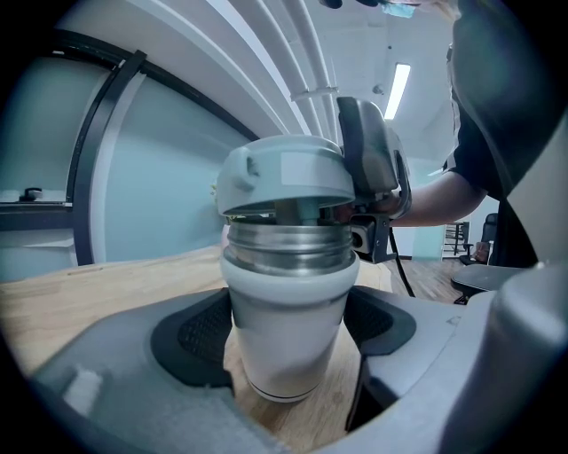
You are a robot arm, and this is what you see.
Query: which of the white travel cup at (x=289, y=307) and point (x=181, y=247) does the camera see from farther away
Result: point (x=181, y=247)
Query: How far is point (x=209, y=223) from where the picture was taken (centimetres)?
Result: 97.6 centimetres
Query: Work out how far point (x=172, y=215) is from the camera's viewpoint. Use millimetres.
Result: 703 millimetres
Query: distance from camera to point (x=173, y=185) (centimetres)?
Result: 68.6 centimetres
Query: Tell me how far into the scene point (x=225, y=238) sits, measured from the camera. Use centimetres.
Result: 43.4 centimetres
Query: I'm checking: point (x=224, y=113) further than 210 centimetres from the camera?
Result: no
